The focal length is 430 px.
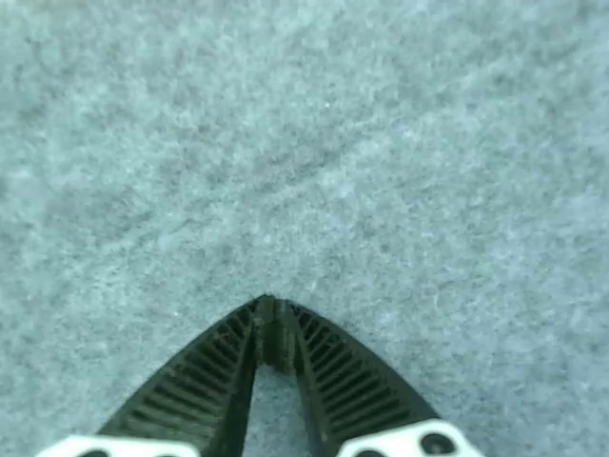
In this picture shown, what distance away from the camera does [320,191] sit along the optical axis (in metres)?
0.113

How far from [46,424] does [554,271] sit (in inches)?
5.88

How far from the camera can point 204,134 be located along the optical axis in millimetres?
114

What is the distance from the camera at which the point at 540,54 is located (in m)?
0.105

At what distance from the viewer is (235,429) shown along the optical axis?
86mm

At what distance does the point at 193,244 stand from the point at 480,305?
0.078 metres

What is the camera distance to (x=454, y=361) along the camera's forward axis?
0.115 m

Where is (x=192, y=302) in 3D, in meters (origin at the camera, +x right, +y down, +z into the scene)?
(-0.034, 0.020, 0.119)

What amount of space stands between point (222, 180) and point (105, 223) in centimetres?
3.5

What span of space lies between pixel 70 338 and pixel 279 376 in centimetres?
6.1

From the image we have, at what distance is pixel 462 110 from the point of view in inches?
4.25

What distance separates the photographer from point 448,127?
0.109 metres

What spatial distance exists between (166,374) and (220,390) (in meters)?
0.012

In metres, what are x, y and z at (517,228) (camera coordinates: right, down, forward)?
(0.051, 0.000, 0.110)

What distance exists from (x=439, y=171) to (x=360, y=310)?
4.2cm

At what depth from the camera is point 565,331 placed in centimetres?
11.1

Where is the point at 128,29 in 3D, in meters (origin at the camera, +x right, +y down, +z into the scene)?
(-0.048, -0.052, 0.112)

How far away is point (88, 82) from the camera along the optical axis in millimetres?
115
